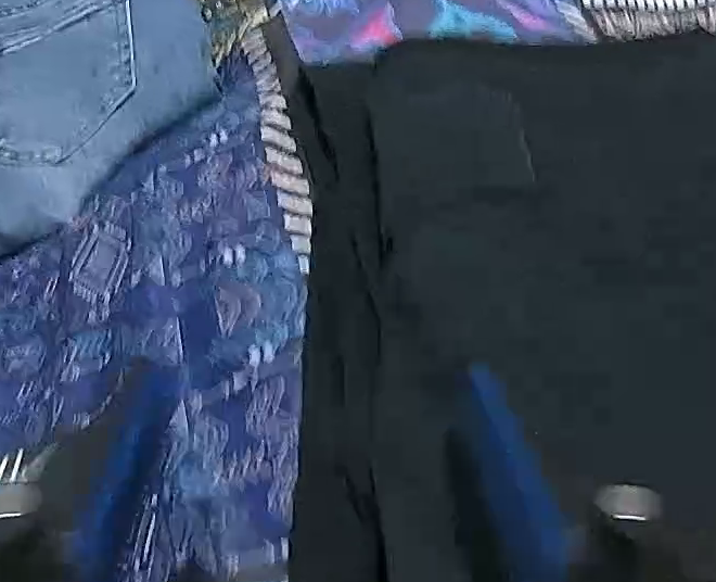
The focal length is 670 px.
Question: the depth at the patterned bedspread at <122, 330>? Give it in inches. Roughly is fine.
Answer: 9 inches

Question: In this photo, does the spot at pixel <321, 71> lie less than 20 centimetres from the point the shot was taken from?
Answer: no

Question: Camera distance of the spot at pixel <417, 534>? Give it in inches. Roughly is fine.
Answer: 7 inches

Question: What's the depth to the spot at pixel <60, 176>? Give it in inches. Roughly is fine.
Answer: 13 inches

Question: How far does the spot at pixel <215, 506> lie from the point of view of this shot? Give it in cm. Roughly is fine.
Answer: 19 centimetres

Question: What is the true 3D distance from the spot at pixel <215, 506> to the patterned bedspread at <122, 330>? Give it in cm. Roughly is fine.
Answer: 8 centimetres

